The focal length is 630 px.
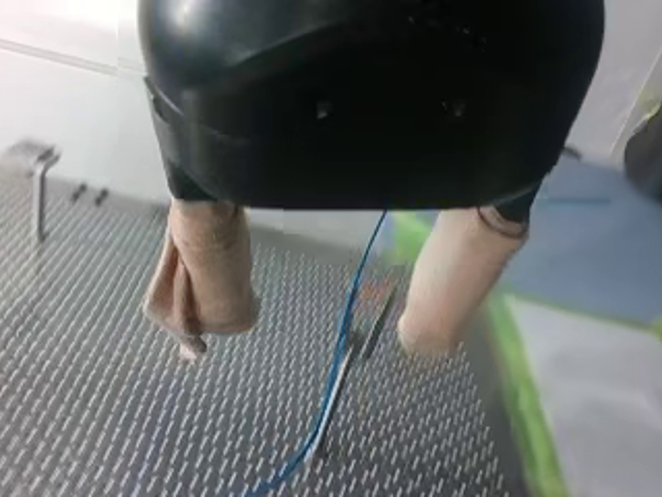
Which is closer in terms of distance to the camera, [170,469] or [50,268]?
[170,469]

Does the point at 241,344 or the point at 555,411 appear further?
the point at 555,411

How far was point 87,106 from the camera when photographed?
1.227m

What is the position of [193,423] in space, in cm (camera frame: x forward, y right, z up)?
(53.6, -11.9, -15.2)

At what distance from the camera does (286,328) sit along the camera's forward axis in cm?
70.0

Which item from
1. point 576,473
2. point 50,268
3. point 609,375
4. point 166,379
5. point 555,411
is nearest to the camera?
point 166,379

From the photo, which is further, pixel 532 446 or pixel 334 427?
pixel 532 446

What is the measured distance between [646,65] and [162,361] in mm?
1328

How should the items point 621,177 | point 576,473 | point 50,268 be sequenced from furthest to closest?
point 621,177
point 50,268
point 576,473

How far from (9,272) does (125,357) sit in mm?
174

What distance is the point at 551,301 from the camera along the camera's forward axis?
932 millimetres

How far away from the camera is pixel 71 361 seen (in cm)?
55.9

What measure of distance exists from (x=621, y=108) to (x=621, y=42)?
148 mm

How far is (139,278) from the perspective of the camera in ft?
2.287

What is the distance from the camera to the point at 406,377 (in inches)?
26.51

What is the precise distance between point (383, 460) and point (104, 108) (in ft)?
3.127

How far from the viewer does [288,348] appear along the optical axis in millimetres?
667

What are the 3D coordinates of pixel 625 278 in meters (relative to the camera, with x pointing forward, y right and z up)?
(1.025, 0.466, -0.048)

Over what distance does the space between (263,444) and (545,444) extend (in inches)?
11.86

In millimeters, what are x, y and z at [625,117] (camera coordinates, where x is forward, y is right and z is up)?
(1506, 680, 303)

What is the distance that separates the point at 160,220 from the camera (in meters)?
0.819

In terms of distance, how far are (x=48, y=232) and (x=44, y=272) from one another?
0.265 ft

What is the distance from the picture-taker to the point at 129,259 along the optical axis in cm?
72.4
